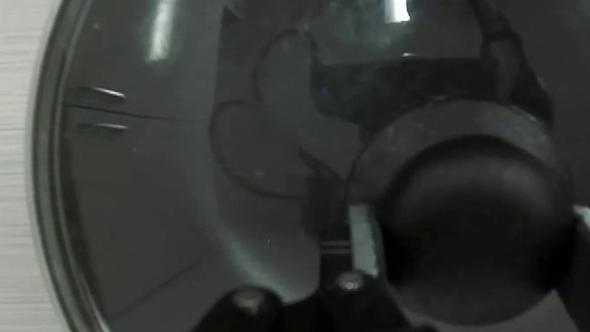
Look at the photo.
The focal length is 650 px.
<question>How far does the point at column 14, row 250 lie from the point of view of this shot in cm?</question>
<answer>34.6 centimeters</answer>
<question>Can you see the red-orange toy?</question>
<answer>no</answer>
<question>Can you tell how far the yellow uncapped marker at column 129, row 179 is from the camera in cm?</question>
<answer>I'd need a view that shows the yellow uncapped marker, and this one doesn't.</answer>
